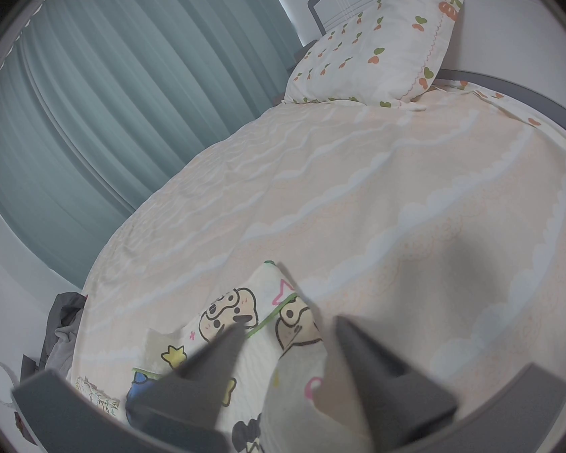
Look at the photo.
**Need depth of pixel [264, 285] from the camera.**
11.6 cm.

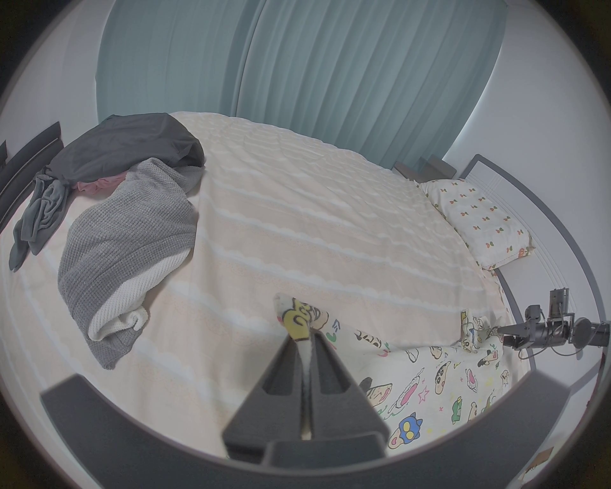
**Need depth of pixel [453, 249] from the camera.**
46.4 cm.

